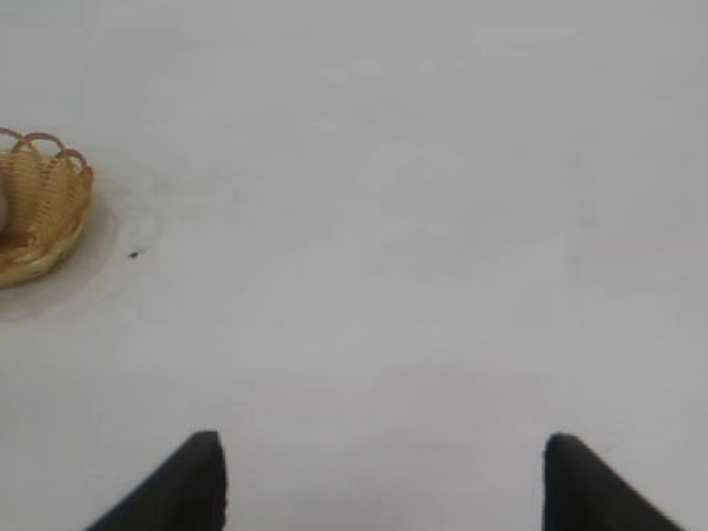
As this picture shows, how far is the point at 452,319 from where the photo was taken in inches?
16.14

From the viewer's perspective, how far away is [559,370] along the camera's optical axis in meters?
0.382

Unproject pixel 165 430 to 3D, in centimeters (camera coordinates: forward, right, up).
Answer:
(38.1, -8.9, -7.9)

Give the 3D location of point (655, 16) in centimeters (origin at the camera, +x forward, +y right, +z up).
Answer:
(58.4, 22.2, 18.3)

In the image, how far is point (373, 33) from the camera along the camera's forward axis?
604 millimetres

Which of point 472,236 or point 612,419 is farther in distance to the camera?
point 472,236

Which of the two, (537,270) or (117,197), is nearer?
(537,270)

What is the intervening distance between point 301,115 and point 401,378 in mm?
227

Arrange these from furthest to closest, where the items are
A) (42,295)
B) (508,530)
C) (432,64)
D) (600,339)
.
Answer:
1. (432,64)
2. (42,295)
3. (600,339)
4. (508,530)

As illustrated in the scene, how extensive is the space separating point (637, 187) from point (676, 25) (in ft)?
0.590

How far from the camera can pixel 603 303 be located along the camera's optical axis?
1.336 ft

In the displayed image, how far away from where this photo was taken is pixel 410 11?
0.621m

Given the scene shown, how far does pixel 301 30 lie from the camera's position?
0.617 metres

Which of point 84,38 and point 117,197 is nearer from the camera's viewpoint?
point 117,197

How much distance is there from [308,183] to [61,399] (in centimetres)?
18.9

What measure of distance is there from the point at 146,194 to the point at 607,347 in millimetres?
290

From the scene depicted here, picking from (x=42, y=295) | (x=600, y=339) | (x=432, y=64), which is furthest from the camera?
(x=432, y=64)

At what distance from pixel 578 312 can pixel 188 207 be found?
0.239 meters

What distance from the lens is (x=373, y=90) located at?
55.4 cm

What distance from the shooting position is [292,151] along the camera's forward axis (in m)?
0.517

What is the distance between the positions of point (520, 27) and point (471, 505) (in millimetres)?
383

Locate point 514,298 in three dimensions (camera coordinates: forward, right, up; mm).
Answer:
(415, 84, -18)

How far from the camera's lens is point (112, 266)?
46.2 centimetres
